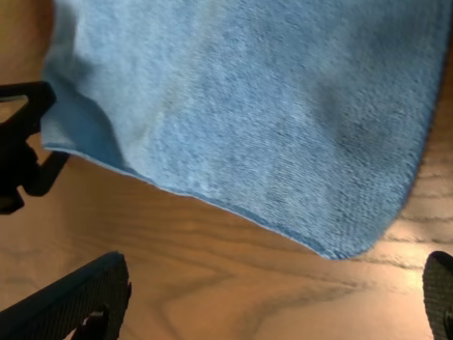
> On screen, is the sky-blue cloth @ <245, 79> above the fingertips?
Yes.
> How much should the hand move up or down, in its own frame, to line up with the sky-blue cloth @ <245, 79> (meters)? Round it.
It's 0.04 meters up in the gripper's frame.
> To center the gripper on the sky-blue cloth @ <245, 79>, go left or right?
left
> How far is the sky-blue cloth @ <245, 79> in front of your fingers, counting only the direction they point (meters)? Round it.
Looks like 0.09 meters.
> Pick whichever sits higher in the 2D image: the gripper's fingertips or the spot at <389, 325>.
In the 2D image, the gripper's fingertips appear higher than the spot at <389, 325>.
